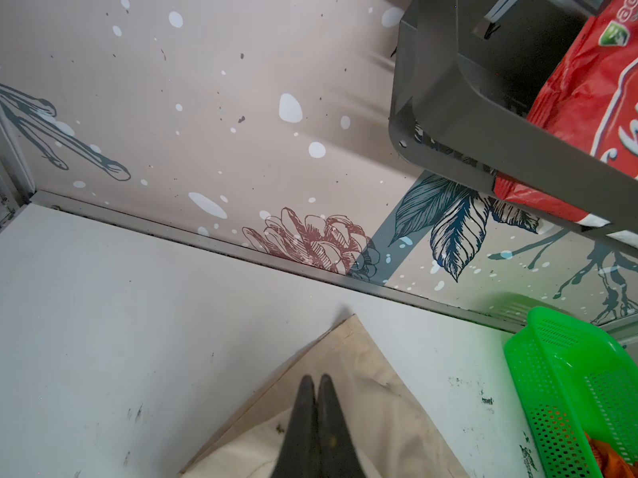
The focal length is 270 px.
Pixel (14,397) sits 26.8 centimeters from the camera.
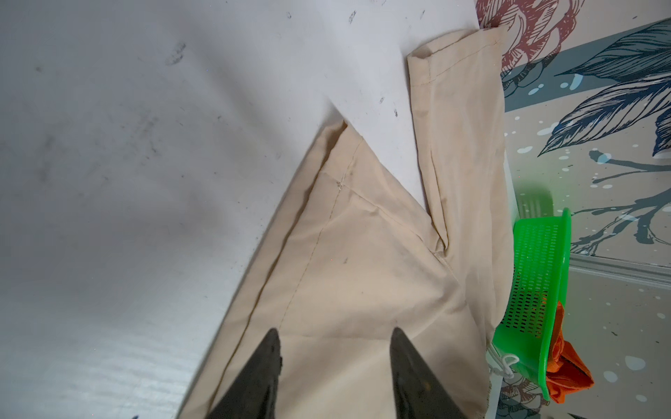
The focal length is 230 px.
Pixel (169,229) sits 11.1 centimeters from the camera.
